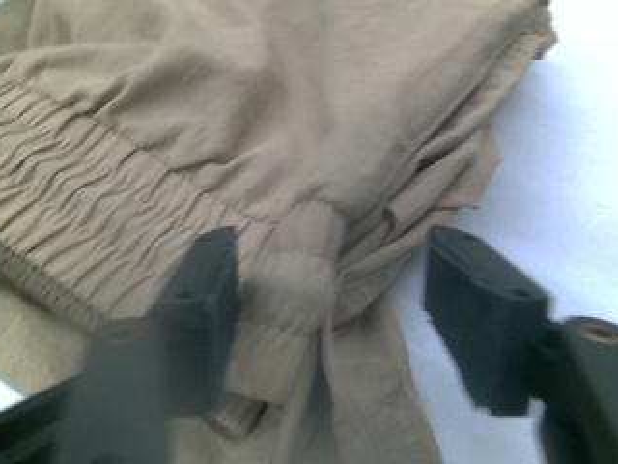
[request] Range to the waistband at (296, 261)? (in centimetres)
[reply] 9.9
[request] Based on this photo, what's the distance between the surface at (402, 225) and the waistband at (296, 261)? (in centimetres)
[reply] 4.5
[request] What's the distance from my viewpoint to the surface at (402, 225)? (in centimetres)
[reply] 13.0
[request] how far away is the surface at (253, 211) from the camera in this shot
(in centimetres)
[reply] 15.4
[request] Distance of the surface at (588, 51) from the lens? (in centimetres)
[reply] 21.6
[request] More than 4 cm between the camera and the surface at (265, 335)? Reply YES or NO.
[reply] YES.
